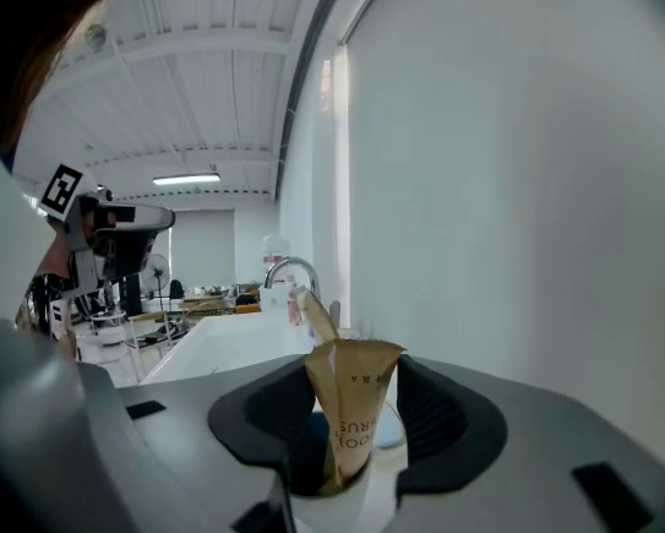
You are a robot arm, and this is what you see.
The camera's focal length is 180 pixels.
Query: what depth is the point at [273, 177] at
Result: Roughly 3.51 metres.
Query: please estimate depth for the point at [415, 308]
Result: Roughly 0.45 metres.
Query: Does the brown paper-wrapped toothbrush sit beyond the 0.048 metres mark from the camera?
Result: Yes.
